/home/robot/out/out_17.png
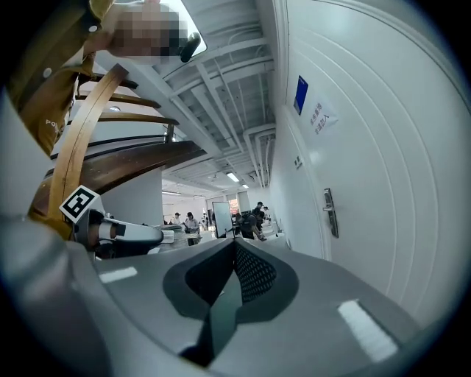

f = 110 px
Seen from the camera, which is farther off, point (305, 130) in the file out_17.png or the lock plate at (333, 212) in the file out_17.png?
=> Point (305, 130) in the file out_17.png is further away.
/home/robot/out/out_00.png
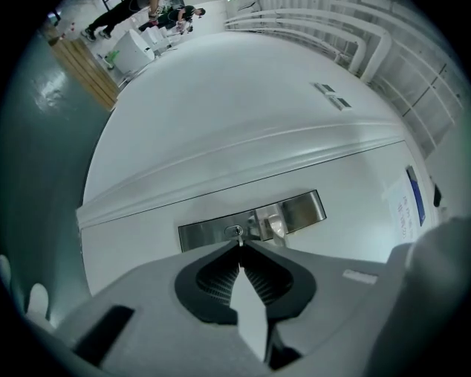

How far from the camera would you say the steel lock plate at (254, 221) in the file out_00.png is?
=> Approximately 21.3 centimeters.
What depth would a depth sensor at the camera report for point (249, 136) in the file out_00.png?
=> Roughly 25.1 centimeters from the viewpoint.
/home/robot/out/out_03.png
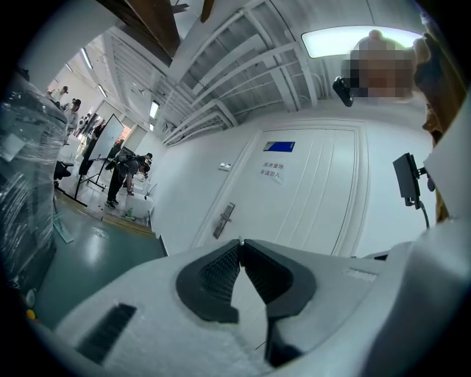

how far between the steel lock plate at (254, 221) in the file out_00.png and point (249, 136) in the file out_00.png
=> Approximately 19.4 centimeters.
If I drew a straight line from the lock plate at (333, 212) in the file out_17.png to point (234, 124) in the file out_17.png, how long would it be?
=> approx 189.6 centimeters
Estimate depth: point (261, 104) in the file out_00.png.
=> Estimated at 30.9 centimeters.
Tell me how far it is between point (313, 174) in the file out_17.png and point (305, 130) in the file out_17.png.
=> Approximately 35.5 centimeters.
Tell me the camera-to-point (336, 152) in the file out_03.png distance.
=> Its depth is about 60.8 centimeters.
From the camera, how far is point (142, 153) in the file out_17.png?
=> Its depth is about 83.0 centimeters.
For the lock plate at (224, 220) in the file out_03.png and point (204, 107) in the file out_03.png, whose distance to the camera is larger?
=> Looks like point (204, 107) in the file out_03.png.
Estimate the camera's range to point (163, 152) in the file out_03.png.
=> 485.1 centimeters.
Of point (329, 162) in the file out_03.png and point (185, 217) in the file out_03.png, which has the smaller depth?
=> Point (329, 162) in the file out_03.png is closer to the camera.
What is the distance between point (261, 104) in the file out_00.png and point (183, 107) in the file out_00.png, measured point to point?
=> Around 27.1 centimeters.
